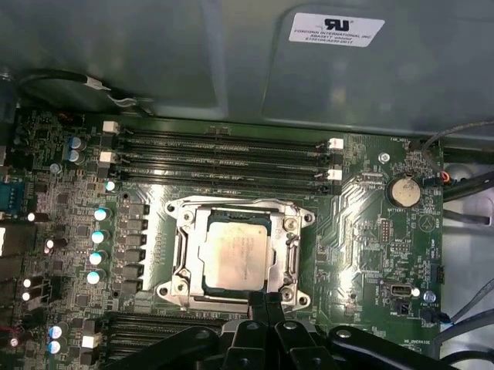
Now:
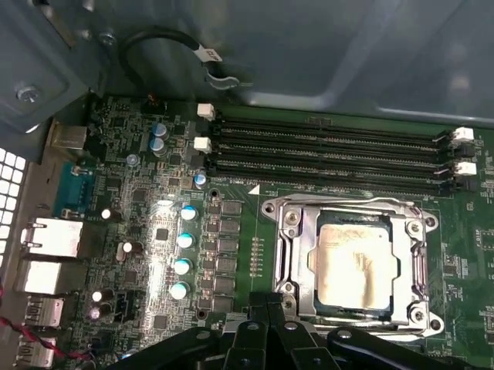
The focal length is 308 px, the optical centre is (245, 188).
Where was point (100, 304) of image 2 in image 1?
[31, 288]
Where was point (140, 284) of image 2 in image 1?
[65, 271]
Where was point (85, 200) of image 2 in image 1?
[16, 204]
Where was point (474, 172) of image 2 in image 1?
[339, 178]
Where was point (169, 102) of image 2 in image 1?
[86, 114]
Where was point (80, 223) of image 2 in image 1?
[4, 230]
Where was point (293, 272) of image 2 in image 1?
[187, 261]
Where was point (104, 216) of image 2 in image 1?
[30, 219]
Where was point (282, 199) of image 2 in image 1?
[181, 200]
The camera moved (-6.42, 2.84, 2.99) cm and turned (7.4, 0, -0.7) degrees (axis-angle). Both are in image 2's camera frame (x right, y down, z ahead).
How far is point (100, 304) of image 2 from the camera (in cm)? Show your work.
Same point in image 1: (31, 288)
Lens distortion: small
With the camera's turn undone = (31, 288) rotated by (-7.4, 0, 0.7) degrees = (18, 331)
Shift in x = 18 - 100 = -82 px
Pixels from centre = 18 - 245 = -227 px
Depth = (focal length * move right - pixels from centre * move ahead) / shift = (308 * (-6.42) - (-227) * 2.99) / (-82) = (-1977.36 - (-678.73)) / (-82) = -1298.63 / (-82) = 15.8 cm
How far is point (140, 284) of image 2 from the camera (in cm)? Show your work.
Same point in image 1: (65, 271)
Lens distortion: small
With the camera's turn undone = (65, 271) rotated by (-7.4, 0, 0.7) degrees = (56, 313)
Shift in x = 56 - 140 = -84 px
Pixels from centre = 56 - 245 = -189 px
Depth = (focal length * move right - pixels from centre * move ahead) / shift = (308 * (-6.42) - (-189) * 2.99) / (-84) = (-1977.36 - (-565.11)) / (-84) = -1412.25 / (-84) = 16.8 cm
